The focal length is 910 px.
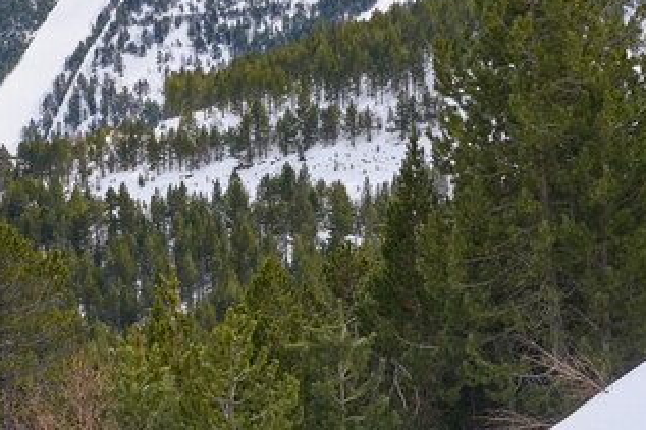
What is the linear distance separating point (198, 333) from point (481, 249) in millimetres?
15001

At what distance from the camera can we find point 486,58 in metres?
23.0

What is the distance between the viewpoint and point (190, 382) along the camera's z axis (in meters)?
24.3

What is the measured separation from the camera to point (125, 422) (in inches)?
941

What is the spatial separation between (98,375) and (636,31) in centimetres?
1795

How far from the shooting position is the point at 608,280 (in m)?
22.6

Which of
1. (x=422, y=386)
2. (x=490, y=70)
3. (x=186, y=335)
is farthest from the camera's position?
(x=186, y=335)

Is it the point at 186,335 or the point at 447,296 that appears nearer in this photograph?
the point at 447,296

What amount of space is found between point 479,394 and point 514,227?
290 inches

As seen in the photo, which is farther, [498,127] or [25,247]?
[25,247]

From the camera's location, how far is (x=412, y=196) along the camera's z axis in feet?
92.1

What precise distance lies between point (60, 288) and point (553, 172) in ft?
60.7

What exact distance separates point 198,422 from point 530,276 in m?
8.97

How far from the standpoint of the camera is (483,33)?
74.1 feet

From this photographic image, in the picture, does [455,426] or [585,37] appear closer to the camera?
[585,37]

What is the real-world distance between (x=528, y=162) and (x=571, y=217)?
5.55ft

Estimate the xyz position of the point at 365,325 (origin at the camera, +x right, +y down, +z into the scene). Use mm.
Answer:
(1305, 3428, 29195)

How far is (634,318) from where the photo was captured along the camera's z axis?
22593 mm

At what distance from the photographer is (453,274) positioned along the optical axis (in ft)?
75.0

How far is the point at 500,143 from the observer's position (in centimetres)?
2300

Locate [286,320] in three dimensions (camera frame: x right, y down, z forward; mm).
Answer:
(-1207, 3385, 29591)

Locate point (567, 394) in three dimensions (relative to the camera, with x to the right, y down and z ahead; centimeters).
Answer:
(537, 394, 2119)

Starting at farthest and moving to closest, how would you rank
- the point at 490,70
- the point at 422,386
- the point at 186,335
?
the point at 186,335
the point at 422,386
the point at 490,70
